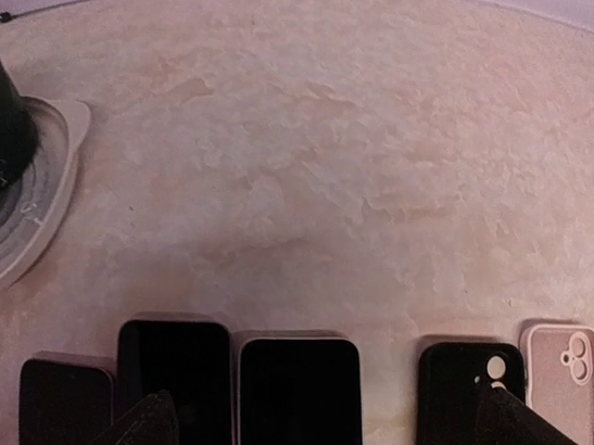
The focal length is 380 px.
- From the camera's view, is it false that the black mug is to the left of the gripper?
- no
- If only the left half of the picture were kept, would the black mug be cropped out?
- no
